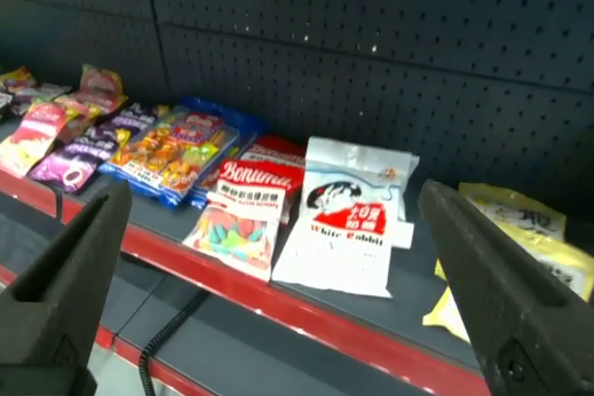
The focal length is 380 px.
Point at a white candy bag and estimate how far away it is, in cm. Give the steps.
Position in the image: (349, 227)
Edge pixels: (300, 209), (407, 228)
Size in pixels = sqrt((407 - 300)^2 + (228 - 209)^2) = 109 px
Real size ≈ 13.7 cm
Depth = focal length * real size / size in pixels = 380 * 13.7 / 109 = 47.8 cm
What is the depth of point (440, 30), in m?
0.469
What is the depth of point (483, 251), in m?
0.095
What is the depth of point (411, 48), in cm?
49.7
